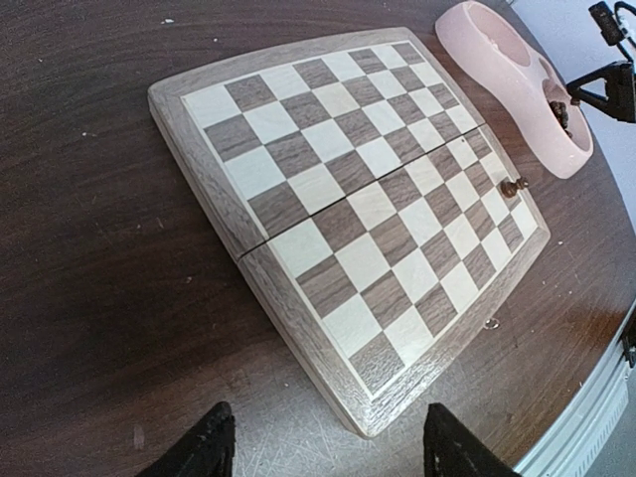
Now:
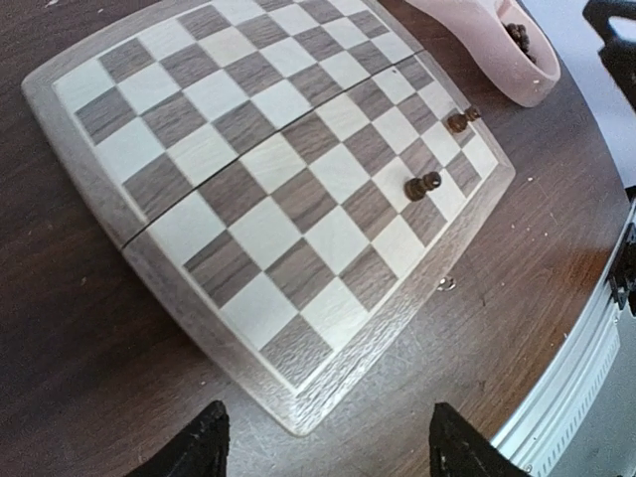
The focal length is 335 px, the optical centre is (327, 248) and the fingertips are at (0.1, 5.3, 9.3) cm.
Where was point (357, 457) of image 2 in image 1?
[403, 468]
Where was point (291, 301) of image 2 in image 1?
[377, 320]
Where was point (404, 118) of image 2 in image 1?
[469, 182]
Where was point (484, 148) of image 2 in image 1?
[527, 213]
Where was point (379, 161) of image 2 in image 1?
[449, 215]
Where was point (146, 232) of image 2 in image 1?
[266, 245]
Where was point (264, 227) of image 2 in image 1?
[362, 256]
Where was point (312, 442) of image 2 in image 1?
[369, 449]
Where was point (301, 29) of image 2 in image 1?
[393, 94]
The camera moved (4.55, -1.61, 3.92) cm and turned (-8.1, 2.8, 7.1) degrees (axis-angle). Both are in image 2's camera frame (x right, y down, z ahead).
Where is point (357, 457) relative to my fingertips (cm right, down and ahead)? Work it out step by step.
Same point in image 1: (403, 468)
Lens distortion: too large to triangulate
Depth by eye ≈ 20.1 cm
Right of the camera ≈ 2.1 cm
Down from the camera ≈ 14.5 cm
Offset = (right, down, depth) − fingertips = (2.1, 14.5, 20.1) − (0.1, 5.3, 9.3) = (2.0, 9.2, 10.8) cm
Between the fingers? no
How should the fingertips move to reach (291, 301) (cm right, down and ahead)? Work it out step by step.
Same point in image 1: (377, 320)
Lens distortion: small
With the camera's turn undone = (377, 320) rotated by (8.1, -2.8, -7.1) degrees = (365, 266)
Disparity in x = 365 − 291 = 74 px
Pixels from centre = 365 − 327 = 38 px
Depth = (focal length × move right − pixels from centre × move ahead) ÷ disparity = (335 × 4.55 − 38 × 3.92) ÷ 74 = (1524.25 − 148.96) ÷ 74 = 1375.29 ÷ 74 = 18.6 cm
Right of the camera = (x − centre x) × depth ÷ focal length = (291 − 327) × 18.6 ÷ 335 = -2.0 cm
Down from the camera = (y − centre y) × depth ÷ focal length = (301 − 248) × 18.6 ÷ 335 = 2.9 cm
Offset = (right, down, depth) − fingertips = (-2.0, 2.9, 18.6) − (0.1, 5.3, 9.3) = (-2.1, -2.4, 9.3) cm
Between the fingers? no
